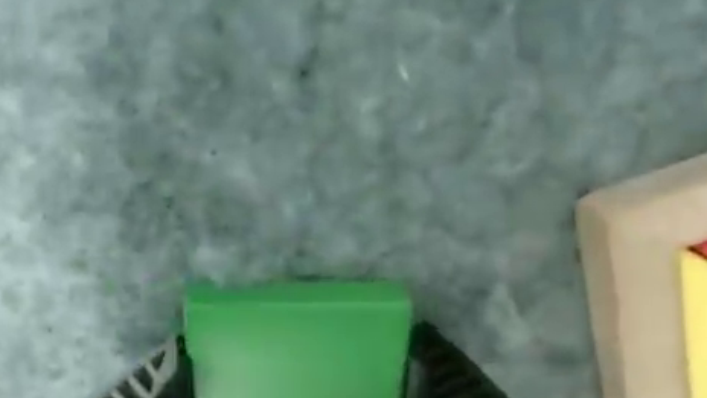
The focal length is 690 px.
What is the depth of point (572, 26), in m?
0.102
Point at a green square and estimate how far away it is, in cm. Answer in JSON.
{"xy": [297, 383], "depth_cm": 11.8}
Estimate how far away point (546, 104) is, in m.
0.106
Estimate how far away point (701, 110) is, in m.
0.108
